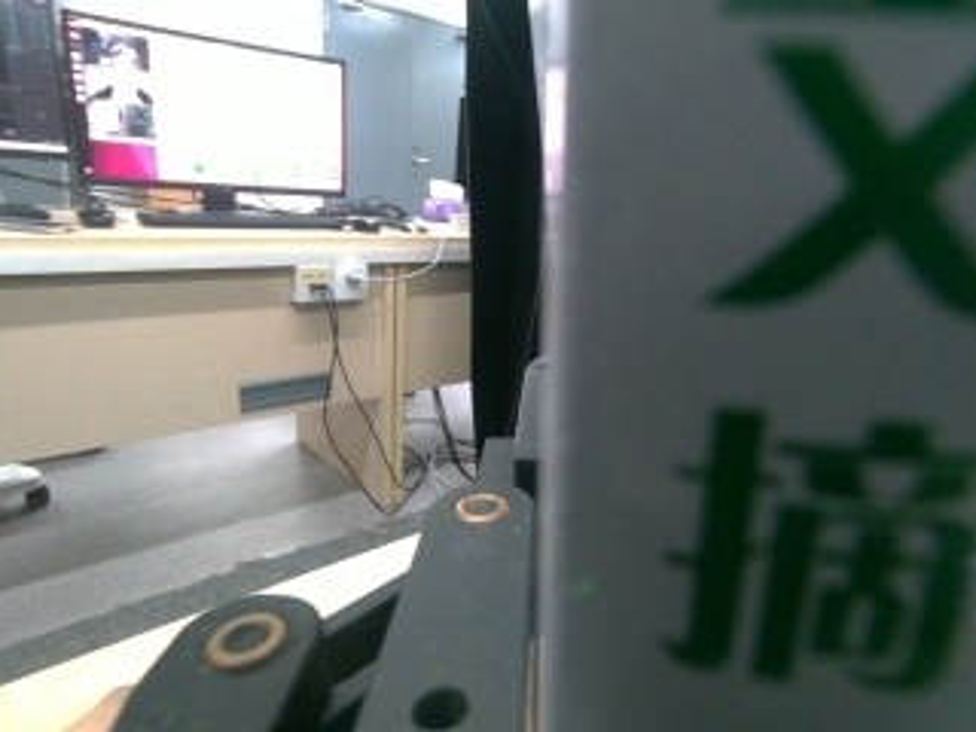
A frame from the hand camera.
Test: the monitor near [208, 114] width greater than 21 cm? yes
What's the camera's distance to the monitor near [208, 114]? roughly 159.0 cm
